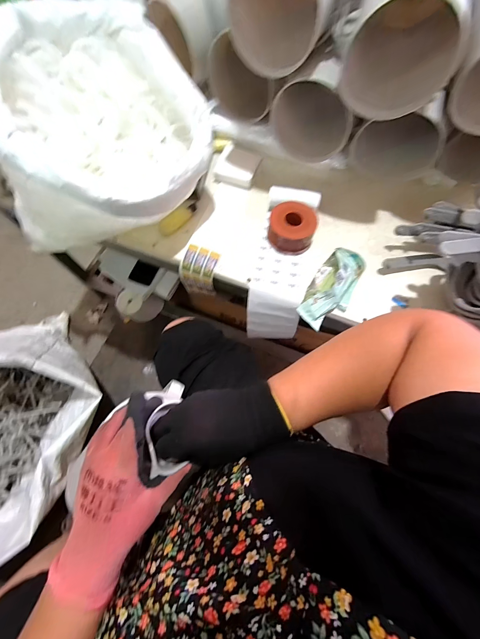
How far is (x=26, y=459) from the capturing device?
79.1cm

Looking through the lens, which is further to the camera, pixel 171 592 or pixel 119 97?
pixel 119 97

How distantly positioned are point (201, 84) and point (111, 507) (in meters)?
0.791

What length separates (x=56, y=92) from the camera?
468mm

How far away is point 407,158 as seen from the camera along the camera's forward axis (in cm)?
61.8

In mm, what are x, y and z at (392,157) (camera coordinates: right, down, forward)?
(363, -388, 622)

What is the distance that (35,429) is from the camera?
0.835 metres

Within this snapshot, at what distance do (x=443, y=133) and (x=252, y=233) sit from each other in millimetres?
388

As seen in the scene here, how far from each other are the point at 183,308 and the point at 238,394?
2.262ft

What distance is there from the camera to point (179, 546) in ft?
0.762

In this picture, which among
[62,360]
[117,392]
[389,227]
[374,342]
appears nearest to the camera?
[374,342]

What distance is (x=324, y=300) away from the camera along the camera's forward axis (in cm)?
48.2

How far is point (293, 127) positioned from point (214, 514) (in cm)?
73.4

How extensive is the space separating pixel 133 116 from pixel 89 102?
8.6 cm

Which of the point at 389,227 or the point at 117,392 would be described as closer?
the point at 389,227

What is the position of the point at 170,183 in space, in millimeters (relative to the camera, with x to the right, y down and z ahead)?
(-118, -232, 446)

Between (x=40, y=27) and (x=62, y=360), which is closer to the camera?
(x=40, y=27)

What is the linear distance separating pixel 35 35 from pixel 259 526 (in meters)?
0.773

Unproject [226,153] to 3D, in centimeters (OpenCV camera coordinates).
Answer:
(-3.3, -40.1, 62.8)

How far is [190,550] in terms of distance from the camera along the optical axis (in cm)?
22.2

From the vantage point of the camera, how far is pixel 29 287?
1.141 meters

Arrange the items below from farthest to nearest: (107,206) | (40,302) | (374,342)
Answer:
(40,302) → (107,206) → (374,342)

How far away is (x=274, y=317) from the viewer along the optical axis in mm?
551
